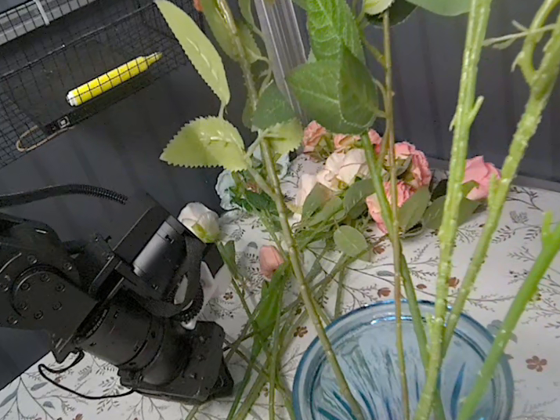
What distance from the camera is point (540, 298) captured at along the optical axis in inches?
21.67

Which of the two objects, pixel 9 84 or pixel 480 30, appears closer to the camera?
pixel 480 30

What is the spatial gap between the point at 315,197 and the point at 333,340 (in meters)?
0.45

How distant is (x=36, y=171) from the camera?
703mm

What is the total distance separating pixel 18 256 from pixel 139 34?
46.9 cm

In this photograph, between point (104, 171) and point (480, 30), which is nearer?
point (480, 30)

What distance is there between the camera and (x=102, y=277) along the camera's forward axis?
0.39m

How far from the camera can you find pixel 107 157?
76.5 centimetres

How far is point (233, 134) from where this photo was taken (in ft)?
0.89

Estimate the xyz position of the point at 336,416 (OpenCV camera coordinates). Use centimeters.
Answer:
(2.7, 9.8, 27.1)

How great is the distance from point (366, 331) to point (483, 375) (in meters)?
0.07

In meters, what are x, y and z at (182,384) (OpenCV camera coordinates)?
(-0.089, 0.145, 0.465)

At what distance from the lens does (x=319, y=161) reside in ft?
2.90

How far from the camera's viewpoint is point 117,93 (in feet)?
1.96

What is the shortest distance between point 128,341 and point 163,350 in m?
0.04

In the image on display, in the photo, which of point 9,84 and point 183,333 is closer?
point 183,333

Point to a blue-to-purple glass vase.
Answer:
(404, 400)

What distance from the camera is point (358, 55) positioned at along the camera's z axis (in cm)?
26.6
